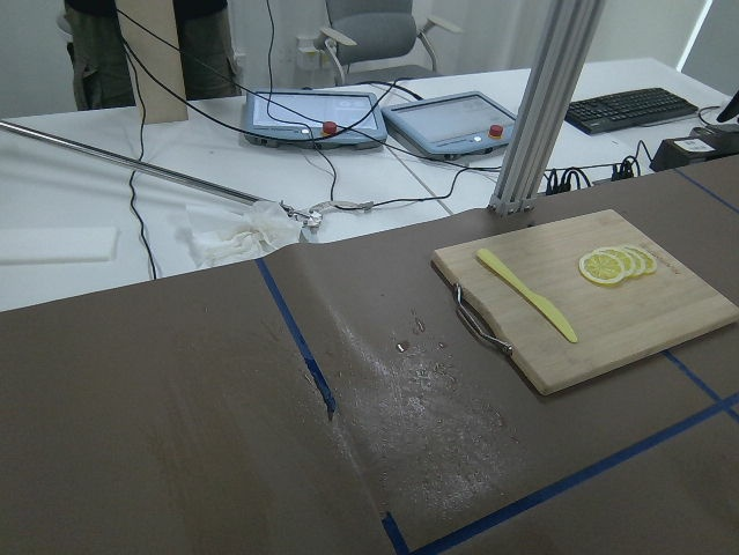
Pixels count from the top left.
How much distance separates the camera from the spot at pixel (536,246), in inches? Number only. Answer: 29.1
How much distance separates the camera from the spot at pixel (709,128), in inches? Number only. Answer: 50.5
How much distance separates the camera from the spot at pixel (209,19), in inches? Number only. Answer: 55.0
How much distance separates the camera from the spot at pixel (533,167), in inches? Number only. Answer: 30.3
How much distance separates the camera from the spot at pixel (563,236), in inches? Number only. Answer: 30.1
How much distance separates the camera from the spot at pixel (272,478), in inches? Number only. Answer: 18.6
